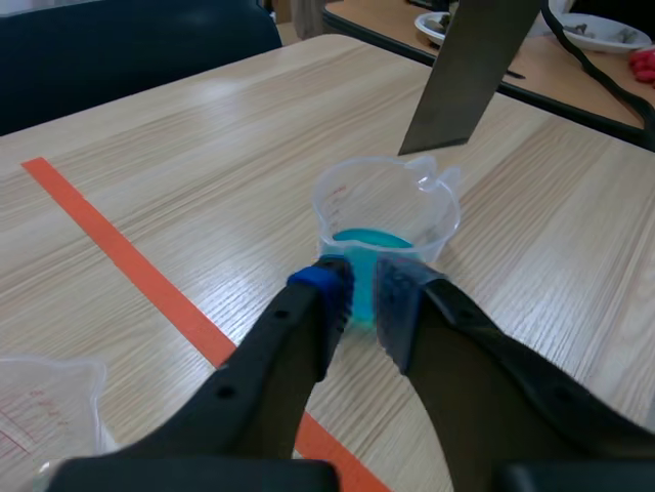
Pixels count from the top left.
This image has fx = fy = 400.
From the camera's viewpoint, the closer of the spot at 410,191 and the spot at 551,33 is the spot at 410,191.
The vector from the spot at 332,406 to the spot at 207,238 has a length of 176mm.
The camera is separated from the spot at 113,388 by 245mm.
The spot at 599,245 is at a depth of 366mm.
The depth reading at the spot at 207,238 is 339mm.
